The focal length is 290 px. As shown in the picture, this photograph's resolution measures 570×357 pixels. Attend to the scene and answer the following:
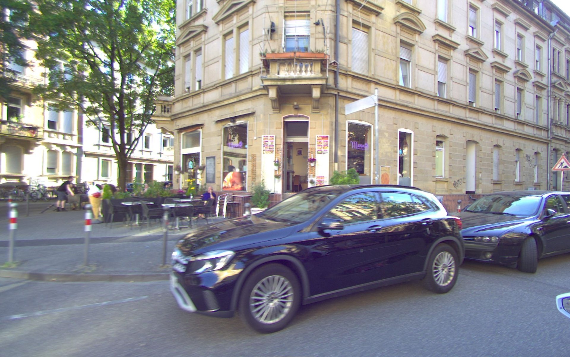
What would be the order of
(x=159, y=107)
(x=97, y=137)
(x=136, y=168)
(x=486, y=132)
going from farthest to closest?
(x=136, y=168) → (x=97, y=137) → (x=486, y=132) → (x=159, y=107)

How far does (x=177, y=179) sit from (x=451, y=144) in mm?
14434

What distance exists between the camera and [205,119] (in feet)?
44.8

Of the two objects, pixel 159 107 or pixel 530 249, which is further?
pixel 159 107

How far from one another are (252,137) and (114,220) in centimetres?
576

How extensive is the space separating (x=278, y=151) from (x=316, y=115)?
191 centimetres

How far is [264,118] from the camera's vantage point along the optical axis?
1109cm

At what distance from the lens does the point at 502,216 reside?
5415mm

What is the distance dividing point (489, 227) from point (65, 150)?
31.5 m

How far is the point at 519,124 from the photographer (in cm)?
1947

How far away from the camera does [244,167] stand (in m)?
12.0

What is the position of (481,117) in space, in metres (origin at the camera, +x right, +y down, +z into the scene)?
(11.24, -3.48, 16.90)

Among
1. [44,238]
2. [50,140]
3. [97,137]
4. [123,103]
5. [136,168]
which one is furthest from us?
[136,168]

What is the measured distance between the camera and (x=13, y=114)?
79.9ft

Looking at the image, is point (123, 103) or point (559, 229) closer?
point (559, 229)

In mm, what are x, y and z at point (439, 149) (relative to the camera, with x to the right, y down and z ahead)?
(7907, -1569, 15144)

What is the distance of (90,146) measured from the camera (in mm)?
27948

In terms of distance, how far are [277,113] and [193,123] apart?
5090 mm

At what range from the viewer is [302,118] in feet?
36.8

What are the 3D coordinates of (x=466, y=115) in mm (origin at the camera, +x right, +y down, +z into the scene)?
(9920, -3448, 16153)

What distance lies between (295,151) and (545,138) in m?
18.8

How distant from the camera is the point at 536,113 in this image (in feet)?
69.1

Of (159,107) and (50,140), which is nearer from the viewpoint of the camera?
(159,107)
